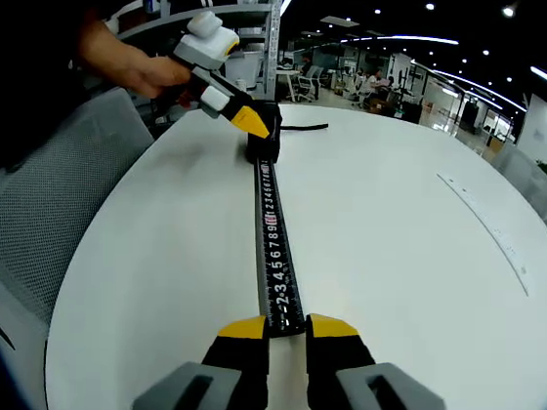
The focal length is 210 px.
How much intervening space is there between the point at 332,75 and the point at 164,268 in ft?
20.414

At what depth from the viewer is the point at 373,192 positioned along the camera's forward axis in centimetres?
24.8

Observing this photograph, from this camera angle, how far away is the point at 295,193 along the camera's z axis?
0.788ft

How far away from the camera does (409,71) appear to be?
385.1 centimetres

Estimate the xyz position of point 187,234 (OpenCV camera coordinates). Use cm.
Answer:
(-8.4, 2.8, 18.7)

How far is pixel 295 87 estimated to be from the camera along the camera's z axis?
398.1 centimetres

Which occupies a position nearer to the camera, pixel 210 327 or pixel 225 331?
pixel 225 331

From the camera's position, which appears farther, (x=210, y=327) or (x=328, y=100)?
(x=328, y=100)

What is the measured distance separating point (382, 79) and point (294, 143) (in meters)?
5.275

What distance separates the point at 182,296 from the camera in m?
0.138

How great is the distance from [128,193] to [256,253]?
0.211 meters

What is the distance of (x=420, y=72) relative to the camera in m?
3.741

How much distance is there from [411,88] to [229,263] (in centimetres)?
624.6

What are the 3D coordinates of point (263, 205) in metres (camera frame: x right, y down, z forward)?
(-0.010, 0.000, 0.204)

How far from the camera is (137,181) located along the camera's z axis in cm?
26.5

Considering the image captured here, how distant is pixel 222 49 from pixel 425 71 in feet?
21.468

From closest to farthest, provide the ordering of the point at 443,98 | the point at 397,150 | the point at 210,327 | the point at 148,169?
the point at 210,327, the point at 148,169, the point at 397,150, the point at 443,98

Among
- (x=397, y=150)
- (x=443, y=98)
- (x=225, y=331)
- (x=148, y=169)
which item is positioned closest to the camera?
(x=225, y=331)

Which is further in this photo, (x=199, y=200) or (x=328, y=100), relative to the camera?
(x=328, y=100)

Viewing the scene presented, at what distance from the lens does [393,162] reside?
330 millimetres

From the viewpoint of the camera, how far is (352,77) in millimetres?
4359

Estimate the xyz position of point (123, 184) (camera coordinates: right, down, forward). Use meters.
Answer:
(-0.236, -0.037, 0.260)

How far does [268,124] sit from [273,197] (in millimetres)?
110
